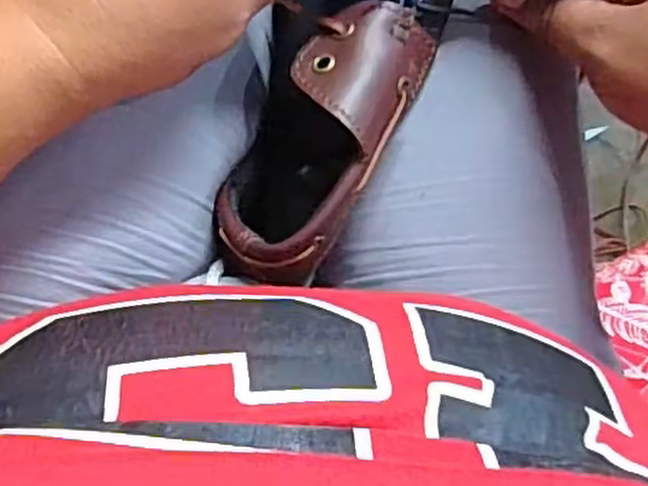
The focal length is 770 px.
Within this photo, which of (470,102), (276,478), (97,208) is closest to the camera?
(276,478)

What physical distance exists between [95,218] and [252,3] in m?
0.100

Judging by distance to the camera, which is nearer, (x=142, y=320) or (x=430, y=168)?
(x=142, y=320)

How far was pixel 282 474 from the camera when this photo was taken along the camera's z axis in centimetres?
15.6

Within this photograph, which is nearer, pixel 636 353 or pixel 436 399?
pixel 436 399

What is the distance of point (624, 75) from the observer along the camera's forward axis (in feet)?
0.896

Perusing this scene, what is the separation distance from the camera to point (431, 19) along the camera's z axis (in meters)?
0.306

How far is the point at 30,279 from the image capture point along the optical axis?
0.282 m

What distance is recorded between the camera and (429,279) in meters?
0.322

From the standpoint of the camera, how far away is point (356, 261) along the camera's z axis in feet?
1.076

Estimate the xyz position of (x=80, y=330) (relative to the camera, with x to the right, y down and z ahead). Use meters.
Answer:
(-0.072, 0.026, 0.225)

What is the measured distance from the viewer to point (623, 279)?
57.0 cm

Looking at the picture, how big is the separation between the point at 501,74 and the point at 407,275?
9.2 centimetres

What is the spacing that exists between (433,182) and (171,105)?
11.1 cm

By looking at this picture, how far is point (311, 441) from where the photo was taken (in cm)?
18.0

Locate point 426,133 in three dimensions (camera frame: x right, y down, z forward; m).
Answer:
(0.042, -0.046, 0.319)

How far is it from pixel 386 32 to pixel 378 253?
0.091m

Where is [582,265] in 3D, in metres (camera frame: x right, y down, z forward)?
(0.113, 0.009, 0.349)

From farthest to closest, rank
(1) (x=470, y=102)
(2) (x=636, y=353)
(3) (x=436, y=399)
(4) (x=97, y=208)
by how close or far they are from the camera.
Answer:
(2) (x=636, y=353) → (1) (x=470, y=102) → (4) (x=97, y=208) → (3) (x=436, y=399)

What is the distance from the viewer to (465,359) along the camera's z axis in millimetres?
231

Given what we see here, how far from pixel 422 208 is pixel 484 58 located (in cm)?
6.7

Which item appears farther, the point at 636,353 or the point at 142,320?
the point at 636,353

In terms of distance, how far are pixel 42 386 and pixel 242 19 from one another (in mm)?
136
